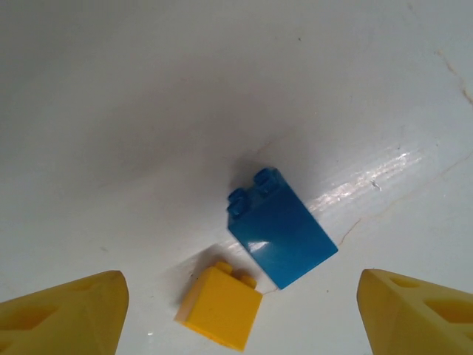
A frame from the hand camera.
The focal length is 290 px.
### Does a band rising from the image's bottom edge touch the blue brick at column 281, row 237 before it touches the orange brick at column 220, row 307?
No.

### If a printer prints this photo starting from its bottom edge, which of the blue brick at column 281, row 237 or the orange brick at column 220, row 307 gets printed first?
The orange brick.

